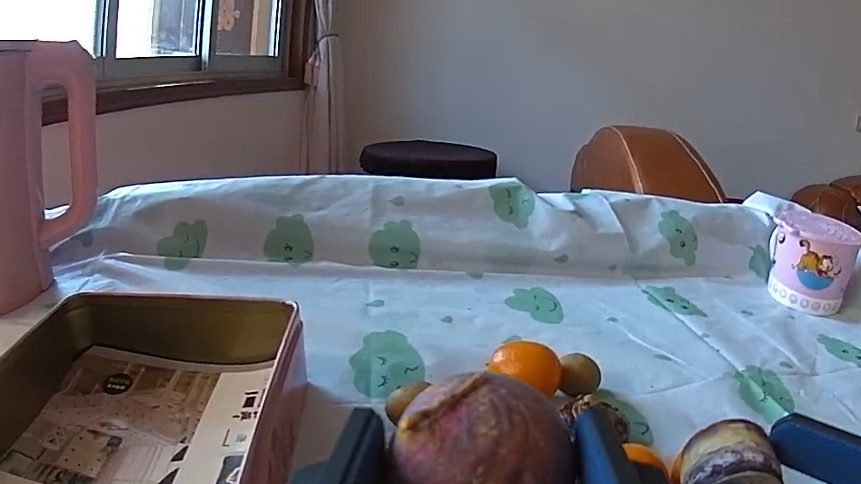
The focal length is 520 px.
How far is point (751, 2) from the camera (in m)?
2.107
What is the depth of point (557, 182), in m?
2.577
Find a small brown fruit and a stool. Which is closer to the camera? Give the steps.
Small brown fruit: at (580, 368), depth: about 28.3 cm
Stool: at (391, 157), depth: about 206.8 cm
Depths: 28.3 < 206.8
Closer: small brown fruit
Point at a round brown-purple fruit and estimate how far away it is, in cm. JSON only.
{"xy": [481, 469], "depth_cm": 9.9}
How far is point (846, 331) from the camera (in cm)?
40.8
